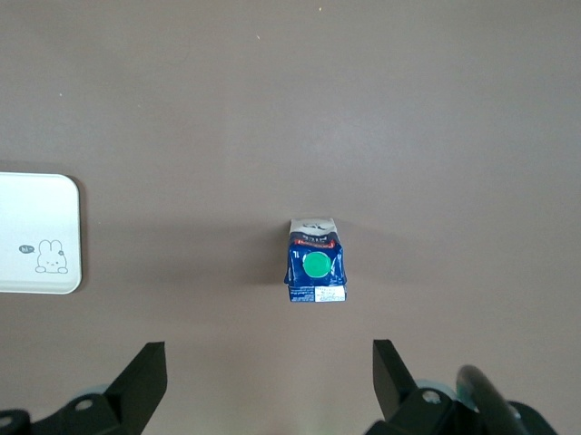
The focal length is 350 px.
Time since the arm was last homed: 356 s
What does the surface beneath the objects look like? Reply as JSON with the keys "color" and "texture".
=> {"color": "greyish beige", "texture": "smooth"}
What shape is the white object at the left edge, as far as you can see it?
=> The visible part is rectangular with rounded corners.
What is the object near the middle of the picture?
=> a small blue and white carton
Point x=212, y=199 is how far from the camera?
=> ~628 millimeters
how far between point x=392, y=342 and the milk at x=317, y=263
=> ~328 millimeters
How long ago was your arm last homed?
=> 356 seconds ago
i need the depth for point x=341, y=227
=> ~633 millimeters
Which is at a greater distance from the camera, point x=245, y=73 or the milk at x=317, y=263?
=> Point x=245, y=73
